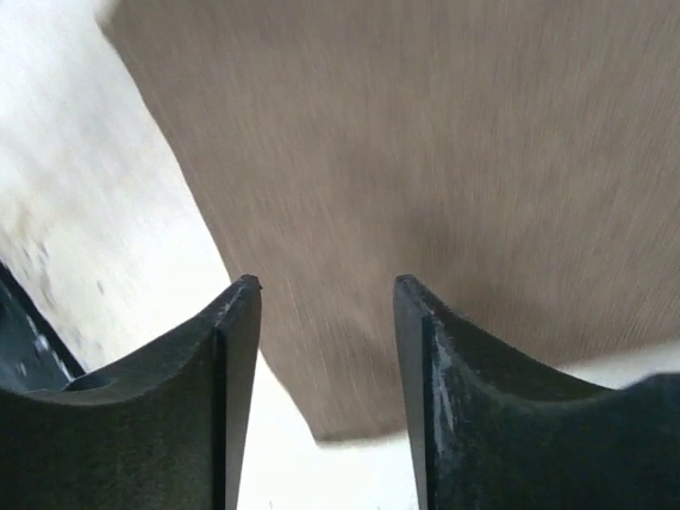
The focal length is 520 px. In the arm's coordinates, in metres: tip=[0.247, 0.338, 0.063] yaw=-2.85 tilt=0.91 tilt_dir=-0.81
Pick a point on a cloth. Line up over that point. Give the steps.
Cloth: pixel (510, 117)
Where the gripper would land: (397, 259)
Gap right in the picture ≈ 0.040 m
Gap up in the picture ≈ 0.050 m
Picture right, in the arm's axes = (cos(yaw), sin(yaw)) = (cos(-2.85), sin(-2.85)) = (-0.958, -0.287)
Picture up, in the arm's axes = (-sin(yaw), cos(yaw)) = (0.287, -0.958)
Move = gap right * picture right + gap up * picture up = 0.040 * (-0.958, -0.287) + 0.050 * (0.287, -0.958) = (-0.024, -0.059) m
Target = tip + move = (0.247, 0.338) + (-0.024, -0.059) = (0.223, 0.279) m
Length of the move = sqrt((-0.024)^2 + (-0.059)^2) = 0.064 m
Lined up before moving (within 0.02 m)? 0.064 >= 0.02, so no
